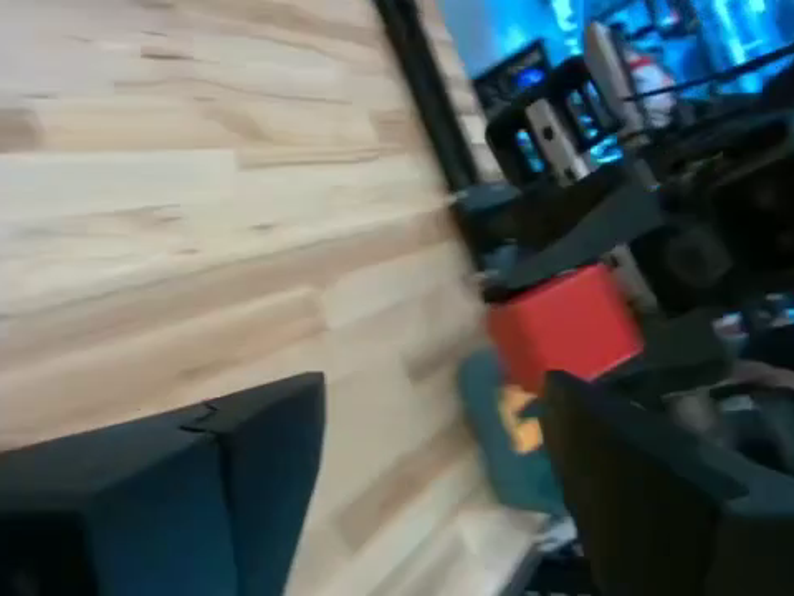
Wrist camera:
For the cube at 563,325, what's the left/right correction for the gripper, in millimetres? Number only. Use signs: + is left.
-43
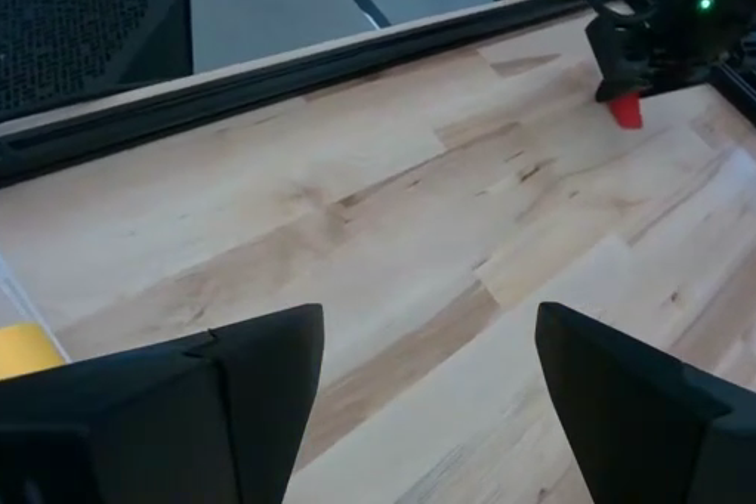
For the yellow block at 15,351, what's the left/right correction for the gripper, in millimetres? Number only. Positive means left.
178
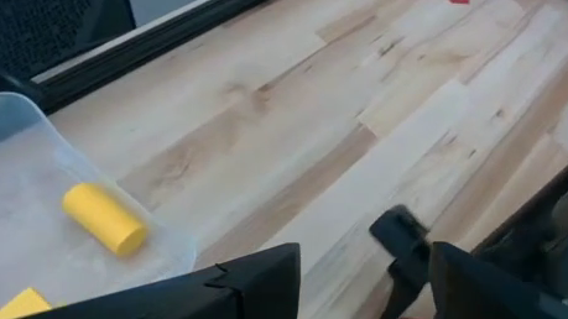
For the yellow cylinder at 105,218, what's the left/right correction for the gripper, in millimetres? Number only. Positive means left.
183
